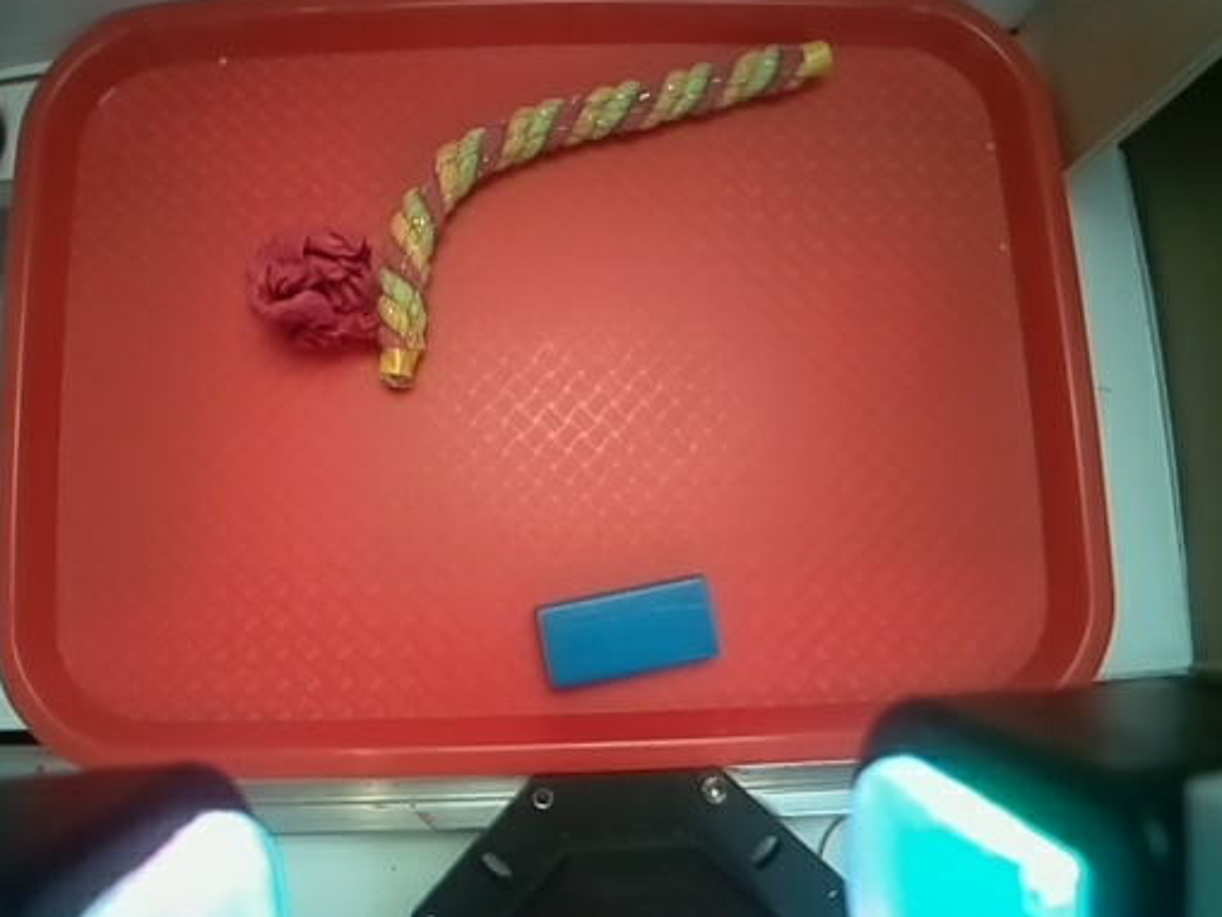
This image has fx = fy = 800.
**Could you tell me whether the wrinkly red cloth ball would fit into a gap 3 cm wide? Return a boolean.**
False

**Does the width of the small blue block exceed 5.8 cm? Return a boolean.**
False

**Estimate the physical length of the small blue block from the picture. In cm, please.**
6.3 cm.

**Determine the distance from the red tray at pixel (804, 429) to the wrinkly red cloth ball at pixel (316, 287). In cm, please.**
18.7 cm.

